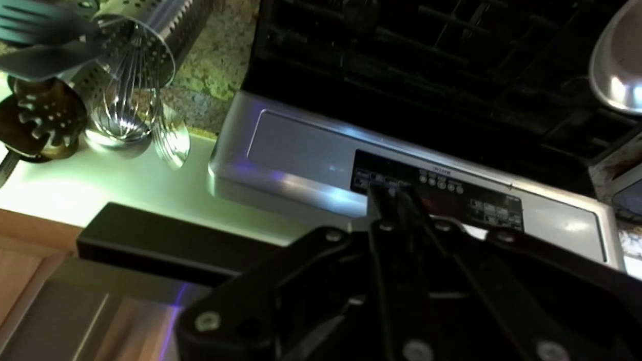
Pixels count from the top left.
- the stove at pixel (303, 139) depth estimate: 63.7 centimeters
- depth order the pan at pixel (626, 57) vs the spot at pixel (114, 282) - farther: the pan at pixel (626, 57)
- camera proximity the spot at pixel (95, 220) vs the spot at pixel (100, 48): the spot at pixel (95, 220)
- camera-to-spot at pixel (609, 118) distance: 70.4 centimeters
